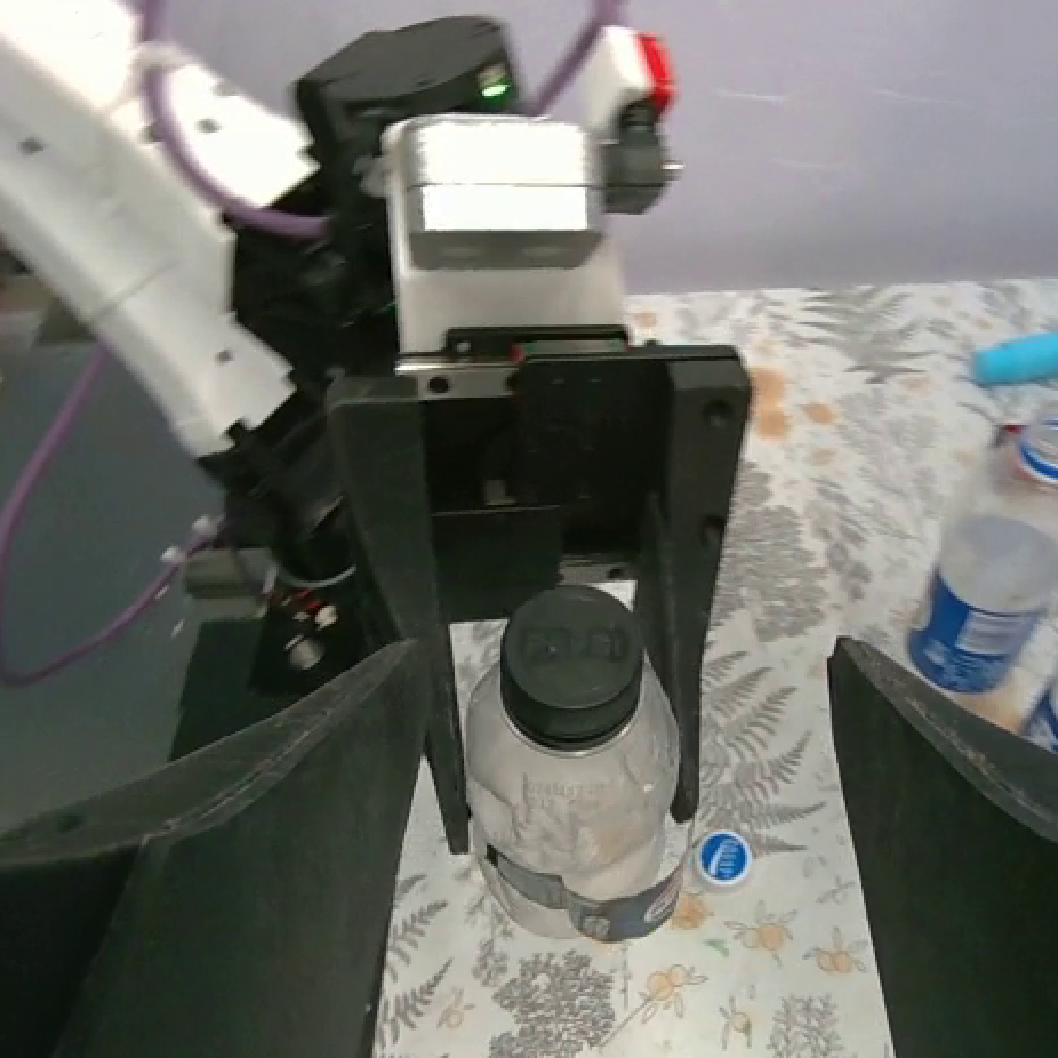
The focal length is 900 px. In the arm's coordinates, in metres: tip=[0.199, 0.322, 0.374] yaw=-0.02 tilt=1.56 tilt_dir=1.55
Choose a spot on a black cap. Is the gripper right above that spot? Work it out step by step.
Black cap: at (570, 643)
Spot straight below the gripper: (643, 848)
Gap right in the picture ~ -0.013 m
Gap up in the picture ~ 0.020 m
Picture right, in the arm's axes = (cos(yaw), sin(yaw)) = (cos(-0.02), sin(-0.02)) = (1.000, -0.020)
Picture up, in the arm's axes = (-sin(yaw), cos(yaw)) = (0.020, 1.000)
Move = gap right * picture right + gap up * picture up = -0.013 * (1.000, -0.020) + 0.020 * (0.020, 1.000) = (-0.013, 0.020) m
New position = tip + move = (0.199, 0.322) + (-0.013, 0.020) = (0.186, 0.342) m
Distance to move = sqrt((-0.013)**2 + 0.020**2) = 0.024 m
Lined up (within 0.02 m)? 0.024 >= 0.02, so no
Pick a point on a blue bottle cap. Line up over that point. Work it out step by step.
Blue bottle cap: at (720, 860)
Spot straight below the gripper: (643, 848)
Gap right in the picture ~ 0.033 m
Gap up in the picture ~ 0.087 m
Picture right, in the arm's axes = (cos(yaw), sin(yaw)) = (cos(-0.02), sin(-0.02)) = (1.000, -0.020)
Picture up, in the arm's axes = (-sin(yaw), cos(yaw)) = (0.020, 1.000)
Move = gap right * picture right + gap up * picture up = 0.033 * (1.000, -0.020) + 0.087 * (0.020, 1.000) = (0.035, 0.086) m
New position = tip + move = (0.199, 0.322) + (0.035, 0.086) = (0.234, 0.408) m
Distance to move = sqrt(0.035**2 + 0.086**2) = 0.093 m
Already lined up (within 0.02 m)? 0.093 >= 0.02, so no
